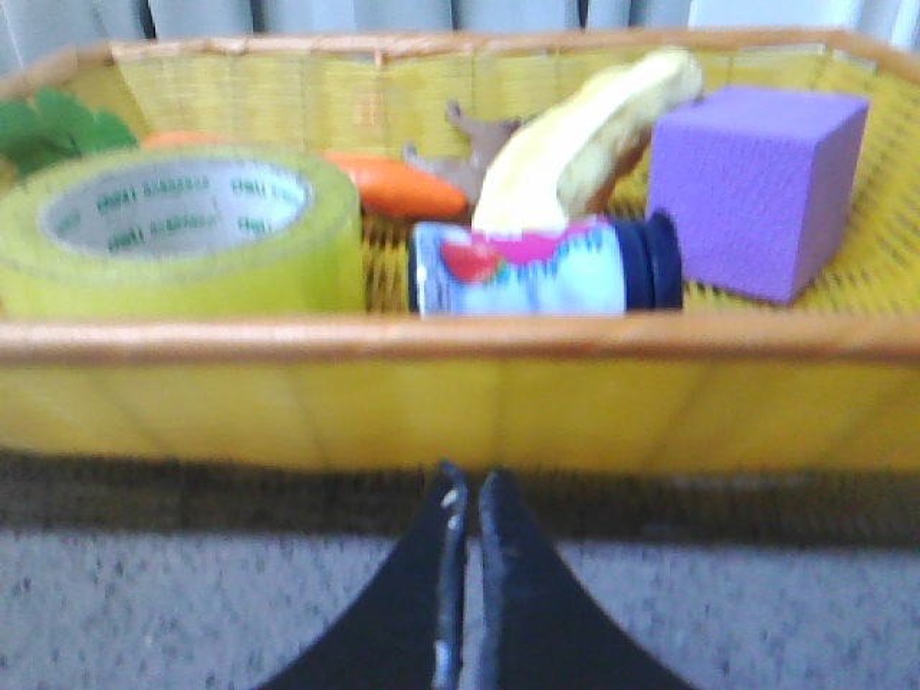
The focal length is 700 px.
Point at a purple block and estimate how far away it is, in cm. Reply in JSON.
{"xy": [753, 187], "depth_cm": 25.1}
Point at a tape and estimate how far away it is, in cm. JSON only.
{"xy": [180, 232], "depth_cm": 26.8}
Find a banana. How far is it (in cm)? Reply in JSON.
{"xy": [584, 137], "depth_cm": 28.8}
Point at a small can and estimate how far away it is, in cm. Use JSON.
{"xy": [539, 270], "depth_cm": 20.3}
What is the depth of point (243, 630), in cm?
16.2
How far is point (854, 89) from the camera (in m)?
0.33
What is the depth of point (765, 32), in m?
0.36
